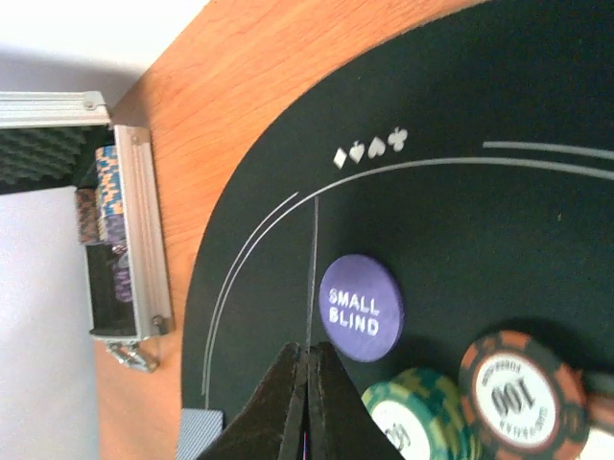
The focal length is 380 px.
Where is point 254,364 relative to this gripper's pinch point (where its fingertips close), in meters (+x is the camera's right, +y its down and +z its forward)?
(-0.035, 0.054, 0.148)

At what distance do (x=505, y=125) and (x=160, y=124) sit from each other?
0.311m

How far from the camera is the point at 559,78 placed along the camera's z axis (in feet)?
0.354

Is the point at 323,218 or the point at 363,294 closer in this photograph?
the point at 363,294

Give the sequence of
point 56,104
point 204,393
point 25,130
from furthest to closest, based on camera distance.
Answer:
point 25,130 > point 56,104 > point 204,393

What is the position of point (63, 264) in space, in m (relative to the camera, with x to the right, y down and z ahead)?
(-0.427, 0.061, 0.653)

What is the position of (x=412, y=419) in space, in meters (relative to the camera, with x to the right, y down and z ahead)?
(0.037, 0.067, 0.132)

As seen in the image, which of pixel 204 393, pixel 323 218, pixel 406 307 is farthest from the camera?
pixel 204 393

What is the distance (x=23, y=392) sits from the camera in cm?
61.1

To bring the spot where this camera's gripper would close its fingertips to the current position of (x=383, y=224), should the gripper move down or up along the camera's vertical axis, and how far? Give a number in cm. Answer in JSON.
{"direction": "up", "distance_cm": 3.6}

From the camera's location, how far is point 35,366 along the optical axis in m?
0.622

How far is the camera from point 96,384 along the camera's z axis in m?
0.679

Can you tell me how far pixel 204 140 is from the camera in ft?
0.928

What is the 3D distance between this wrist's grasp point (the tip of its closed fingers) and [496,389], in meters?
0.065

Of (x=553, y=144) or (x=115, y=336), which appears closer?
(x=553, y=144)

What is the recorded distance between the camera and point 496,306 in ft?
0.408

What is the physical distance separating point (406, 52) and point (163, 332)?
31.0cm

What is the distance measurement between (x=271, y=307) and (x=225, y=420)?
0.116 meters

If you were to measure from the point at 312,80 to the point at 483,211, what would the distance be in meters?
0.109

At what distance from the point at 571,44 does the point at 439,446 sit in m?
0.130

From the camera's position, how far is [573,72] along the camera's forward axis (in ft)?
0.345

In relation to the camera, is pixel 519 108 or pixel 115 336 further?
pixel 115 336

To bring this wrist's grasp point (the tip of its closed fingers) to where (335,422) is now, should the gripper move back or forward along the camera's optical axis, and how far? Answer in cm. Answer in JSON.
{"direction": "back", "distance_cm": 3.8}

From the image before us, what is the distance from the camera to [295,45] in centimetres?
19.6

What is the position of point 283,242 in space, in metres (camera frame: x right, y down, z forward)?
(-0.014, 0.008, 0.213)

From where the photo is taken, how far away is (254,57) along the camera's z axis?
8.85 inches

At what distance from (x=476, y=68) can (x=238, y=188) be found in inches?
6.37
